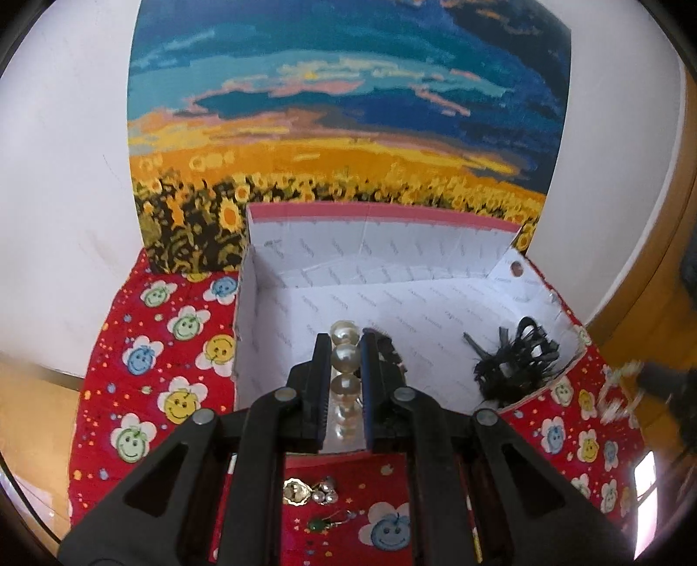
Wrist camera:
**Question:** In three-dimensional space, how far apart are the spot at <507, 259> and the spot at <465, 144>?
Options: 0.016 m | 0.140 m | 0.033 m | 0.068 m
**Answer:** 0.140 m

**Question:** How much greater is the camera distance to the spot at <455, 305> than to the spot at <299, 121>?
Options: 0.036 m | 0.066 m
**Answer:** 0.066 m

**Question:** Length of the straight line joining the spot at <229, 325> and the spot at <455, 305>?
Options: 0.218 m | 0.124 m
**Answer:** 0.218 m

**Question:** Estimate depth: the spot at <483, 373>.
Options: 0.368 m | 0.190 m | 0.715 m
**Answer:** 0.190 m

